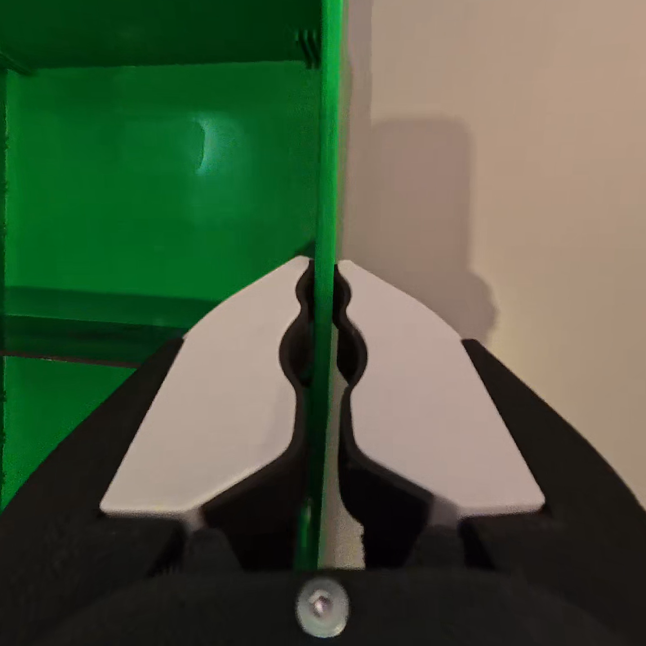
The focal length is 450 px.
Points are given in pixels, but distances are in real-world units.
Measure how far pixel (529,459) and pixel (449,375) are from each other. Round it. 2 cm
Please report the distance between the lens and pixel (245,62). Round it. 21 cm
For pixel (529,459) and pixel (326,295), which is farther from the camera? Pixel (326,295)
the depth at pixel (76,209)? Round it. 23 cm
